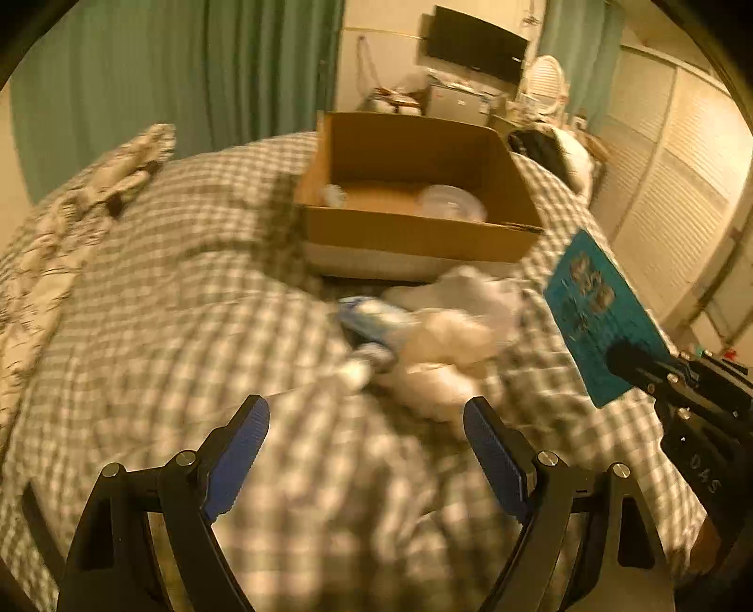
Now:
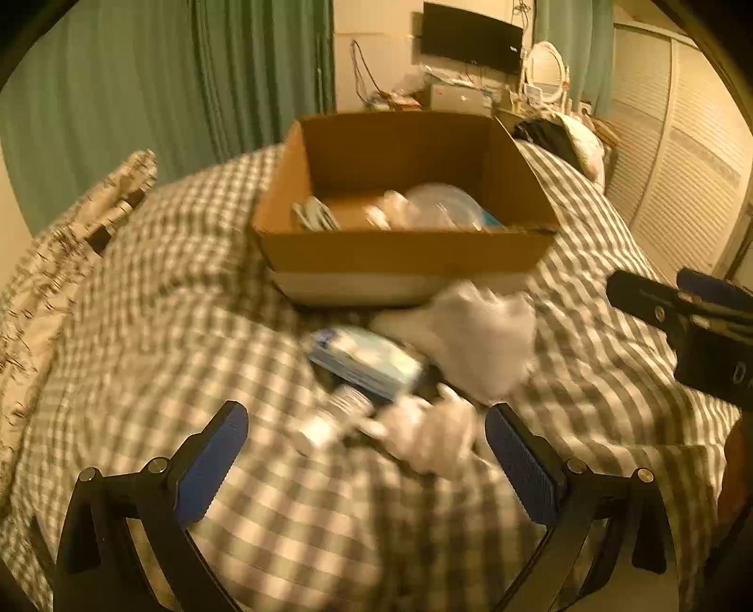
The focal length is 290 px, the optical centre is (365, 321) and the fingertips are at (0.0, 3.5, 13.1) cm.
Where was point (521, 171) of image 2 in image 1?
[514, 179]
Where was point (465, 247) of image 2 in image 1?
[469, 236]
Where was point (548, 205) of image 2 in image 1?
[535, 210]
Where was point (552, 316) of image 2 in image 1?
[532, 300]
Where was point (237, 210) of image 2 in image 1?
[261, 187]
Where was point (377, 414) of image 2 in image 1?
[394, 367]
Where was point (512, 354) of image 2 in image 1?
[502, 322]
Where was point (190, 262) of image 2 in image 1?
[220, 229]
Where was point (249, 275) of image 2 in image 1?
[276, 246]
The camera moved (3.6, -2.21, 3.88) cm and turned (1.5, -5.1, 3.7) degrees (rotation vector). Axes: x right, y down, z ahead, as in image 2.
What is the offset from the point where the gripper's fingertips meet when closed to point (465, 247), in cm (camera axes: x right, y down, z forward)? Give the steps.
Same point in image 1: (469, 236)
Lens distortion: too large to triangulate
Depth by eye ≈ 17.6 cm
Right of the camera ≈ 6.5 cm
Down from the camera ≈ -4.8 cm
From the fingertips = (right, down, depth) − fingertips = (6.5, -4.8, 17.6) − (0.0, 3.5, 13.1) = (6.5, -8.3, 4.5) cm
Would the fingertips close on that exact spot? no
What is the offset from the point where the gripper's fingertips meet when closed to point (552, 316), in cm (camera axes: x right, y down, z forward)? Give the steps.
Same point in image 1: (532, 300)
Lens distortion: too large to triangulate
Depth by eye ≈ 20.1 cm
Right of the camera ≈ 15.3 cm
Down from the camera ≈ -0.5 cm
From the fingertips = (right, down, depth) − fingertips = (15.3, -0.5, 20.1) − (0.0, 3.5, 13.1) = (15.3, -4.0, 7.0) cm
Would the fingertips close on that exact spot? no
